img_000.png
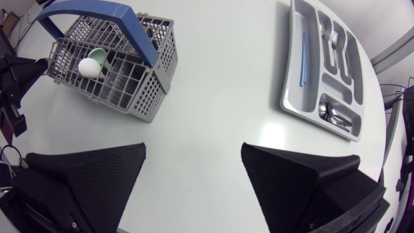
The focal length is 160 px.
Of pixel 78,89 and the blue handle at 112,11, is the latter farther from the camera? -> No.
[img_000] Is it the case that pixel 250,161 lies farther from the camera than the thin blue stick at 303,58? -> No.
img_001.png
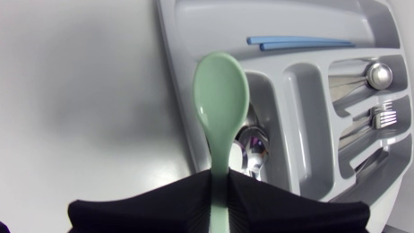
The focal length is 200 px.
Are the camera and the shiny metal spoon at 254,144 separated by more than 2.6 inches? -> Yes.
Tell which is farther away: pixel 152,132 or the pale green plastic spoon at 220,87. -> Pixel 152,132.
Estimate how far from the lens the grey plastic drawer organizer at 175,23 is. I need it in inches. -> 5.2 inches.
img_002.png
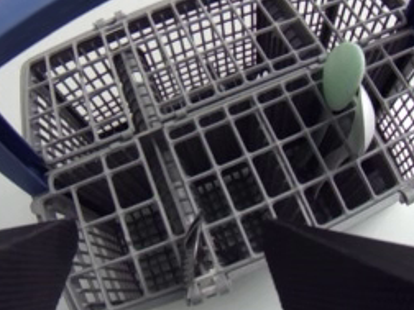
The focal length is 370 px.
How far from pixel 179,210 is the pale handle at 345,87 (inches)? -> 3.4 inches.
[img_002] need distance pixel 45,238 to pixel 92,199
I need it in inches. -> 3.2 inches.
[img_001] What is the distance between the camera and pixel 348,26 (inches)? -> 9.1 inches.
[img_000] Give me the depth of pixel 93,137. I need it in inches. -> 10.9 inches.
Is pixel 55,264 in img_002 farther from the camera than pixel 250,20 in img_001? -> No.
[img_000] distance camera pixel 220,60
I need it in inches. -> 12.6 inches.
